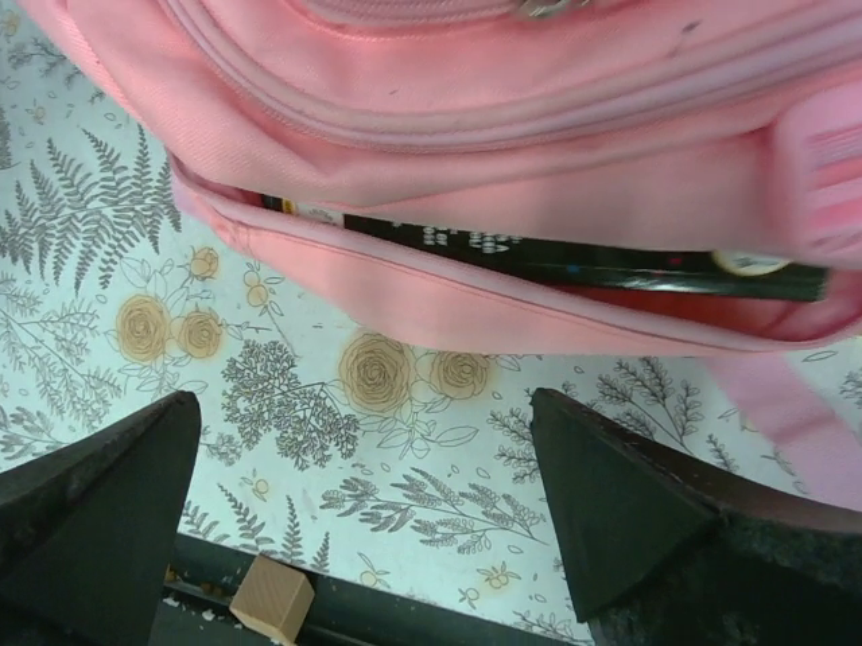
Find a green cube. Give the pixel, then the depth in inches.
No green cube in this image
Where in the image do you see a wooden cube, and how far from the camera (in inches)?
(270,598), 12 inches
